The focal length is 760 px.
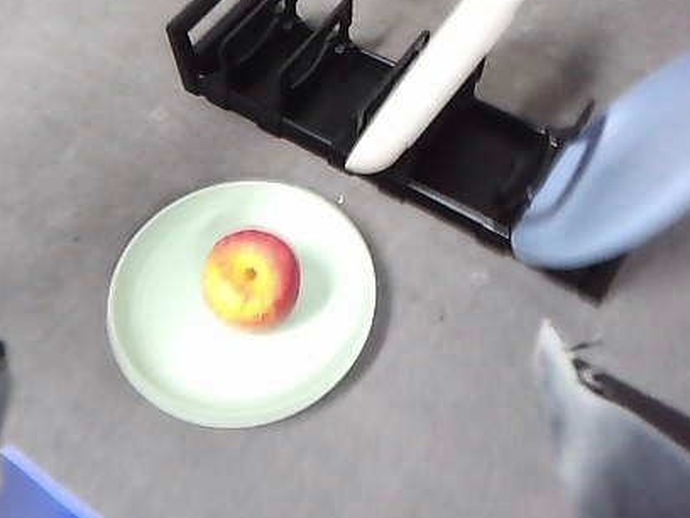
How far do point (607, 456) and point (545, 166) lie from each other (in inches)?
19.99

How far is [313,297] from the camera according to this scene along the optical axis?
57.8cm

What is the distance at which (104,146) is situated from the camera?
2.146ft

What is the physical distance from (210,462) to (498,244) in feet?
0.869

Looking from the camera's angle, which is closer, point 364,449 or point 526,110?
point 364,449

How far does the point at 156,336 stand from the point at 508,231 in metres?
0.272

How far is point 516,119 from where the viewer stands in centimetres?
63.1

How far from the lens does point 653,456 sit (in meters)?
0.105

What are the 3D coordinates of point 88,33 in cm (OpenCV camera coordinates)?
(-25.0, -22.1, 71.9)

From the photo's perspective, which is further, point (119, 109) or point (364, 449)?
point (119, 109)

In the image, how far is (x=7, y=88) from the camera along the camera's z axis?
2.256 ft

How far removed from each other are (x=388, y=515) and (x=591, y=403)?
41.4 centimetres

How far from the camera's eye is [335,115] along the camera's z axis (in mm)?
658

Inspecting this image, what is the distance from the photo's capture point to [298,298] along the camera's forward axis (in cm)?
57.8

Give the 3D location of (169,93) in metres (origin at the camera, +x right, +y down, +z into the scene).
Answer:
(-0.160, -0.151, 0.680)

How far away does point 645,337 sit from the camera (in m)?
0.561

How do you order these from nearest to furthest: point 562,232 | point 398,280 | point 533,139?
point 562,232
point 398,280
point 533,139

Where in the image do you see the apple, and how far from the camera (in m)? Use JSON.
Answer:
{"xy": [252, 278], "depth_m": 0.526}
